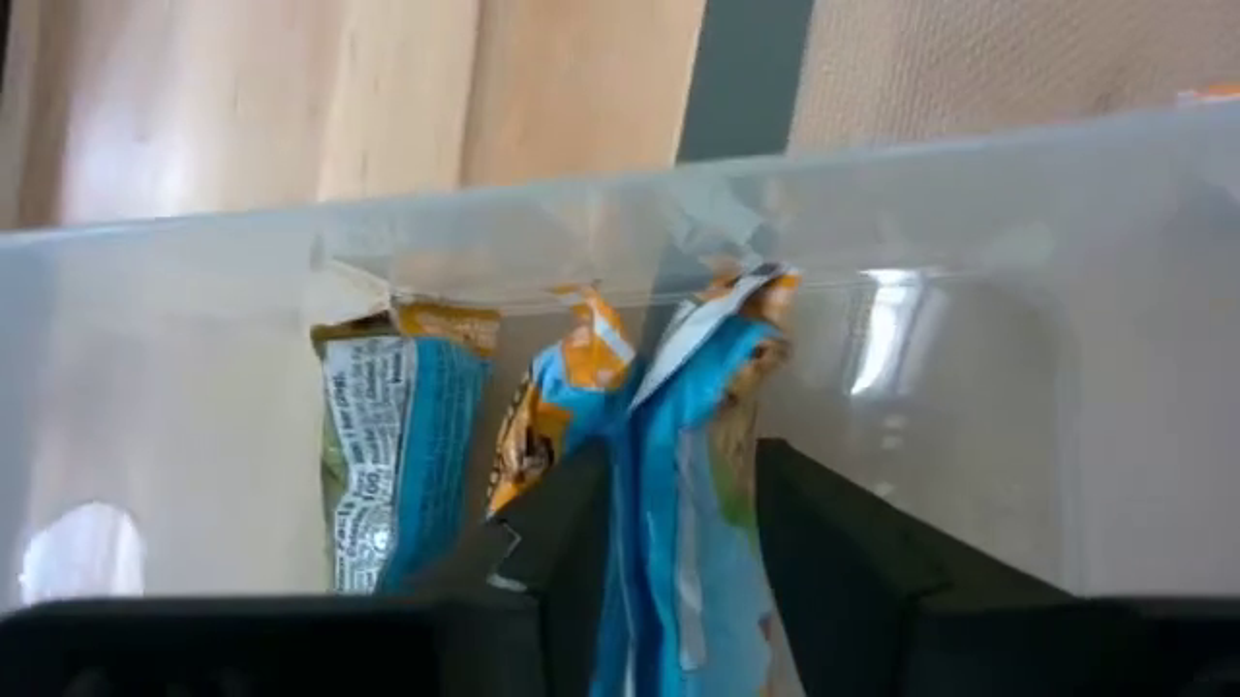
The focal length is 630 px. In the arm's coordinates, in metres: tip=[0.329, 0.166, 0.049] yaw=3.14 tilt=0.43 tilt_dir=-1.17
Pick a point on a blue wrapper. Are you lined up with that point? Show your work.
Blue wrapper: pixel (667, 506)
Spot straight below the gripper: (683, 463)
Gap right in the image ≈ -0.002 m
Gap up in the image ≈ -0.007 m
Image right, in the arm's axes = (cos(yaw), sin(yaw)) = (cos(3.14), sin(3.14)) = (-1.000, 0.002)
Image up, in the arm's axes = (-sin(yaw), cos(yaw)) = (-0.002, -1.000)
Move = gap right · image right + gap up · image up = -0.002 · (-1.000, 0.002) + (-0.007) · (-0.002, -1.000) = (0.002, 0.007) m
New position = tip + move = (0.329, 0.166) + (0.002, 0.007) = (0.331, 0.173) m
Distance to move = √(0.002² + 0.007²) = 0.007 m
Lined up (within 0.02 m)? 0.007 < 0.02, so yes
